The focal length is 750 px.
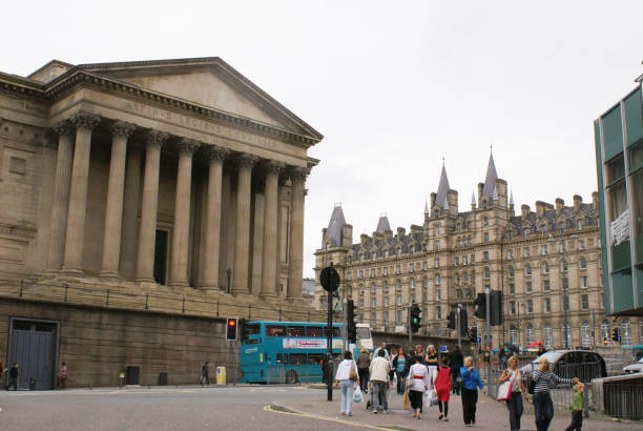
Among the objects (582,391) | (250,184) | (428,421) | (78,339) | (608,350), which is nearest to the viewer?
(582,391)

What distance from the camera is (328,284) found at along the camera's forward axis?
24.0 m

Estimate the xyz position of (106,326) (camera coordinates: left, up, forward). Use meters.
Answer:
(10.95, -5.65, 38.38)

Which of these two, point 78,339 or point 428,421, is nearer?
point 428,421

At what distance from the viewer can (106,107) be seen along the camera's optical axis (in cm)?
4591

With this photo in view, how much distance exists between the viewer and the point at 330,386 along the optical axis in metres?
24.1

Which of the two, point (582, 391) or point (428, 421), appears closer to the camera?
point (582, 391)

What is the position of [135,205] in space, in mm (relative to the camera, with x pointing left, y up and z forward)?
(12168, 651, 49125)

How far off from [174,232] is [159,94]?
8.91m

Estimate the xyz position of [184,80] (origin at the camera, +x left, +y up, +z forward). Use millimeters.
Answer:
(9185, 9044, 50438)

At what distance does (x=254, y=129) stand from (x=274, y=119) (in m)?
2.30

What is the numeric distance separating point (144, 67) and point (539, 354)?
30065mm

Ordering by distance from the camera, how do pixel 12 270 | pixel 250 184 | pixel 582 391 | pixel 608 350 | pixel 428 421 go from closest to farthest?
1. pixel 582 391
2. pixel 428 421
3. pixel 12 270
4. pixel 250 184
5. pixel 608 350

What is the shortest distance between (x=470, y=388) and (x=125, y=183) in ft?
116

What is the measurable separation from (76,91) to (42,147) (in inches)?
184

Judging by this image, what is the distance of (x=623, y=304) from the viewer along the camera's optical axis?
23094 mm

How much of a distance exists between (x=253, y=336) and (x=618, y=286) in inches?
941

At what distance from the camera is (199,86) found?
168 ft

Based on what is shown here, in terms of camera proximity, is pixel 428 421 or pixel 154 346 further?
pixel 154 346

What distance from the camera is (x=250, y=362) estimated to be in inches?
1699

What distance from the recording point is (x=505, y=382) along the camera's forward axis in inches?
653

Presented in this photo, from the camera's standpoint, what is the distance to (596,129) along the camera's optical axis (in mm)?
25594

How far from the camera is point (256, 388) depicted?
1426 inches
